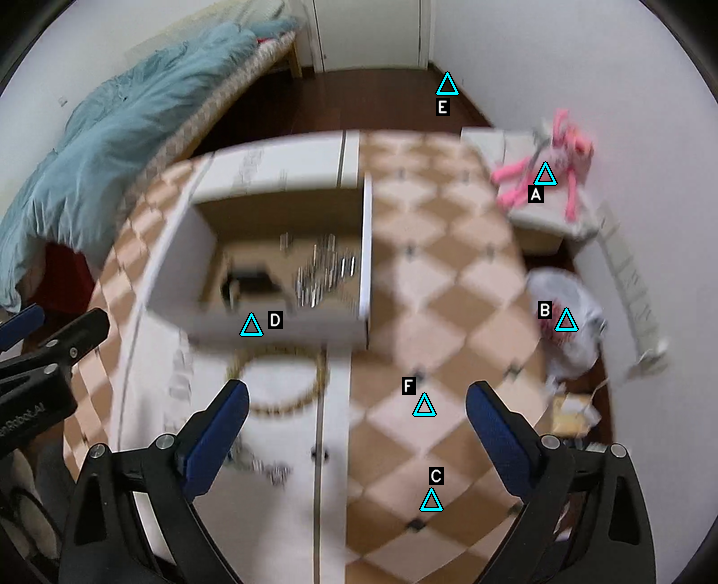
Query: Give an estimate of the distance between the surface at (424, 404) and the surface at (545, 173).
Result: 76.5 cm.
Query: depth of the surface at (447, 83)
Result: 141.4 cm.
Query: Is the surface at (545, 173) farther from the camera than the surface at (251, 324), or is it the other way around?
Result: The surface at (545, 173).
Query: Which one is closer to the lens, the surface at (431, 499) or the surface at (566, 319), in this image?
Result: The surface at (431, 499).
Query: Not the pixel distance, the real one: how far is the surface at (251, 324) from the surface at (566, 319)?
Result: 60.7 cm.
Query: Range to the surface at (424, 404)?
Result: 20.0 cm.
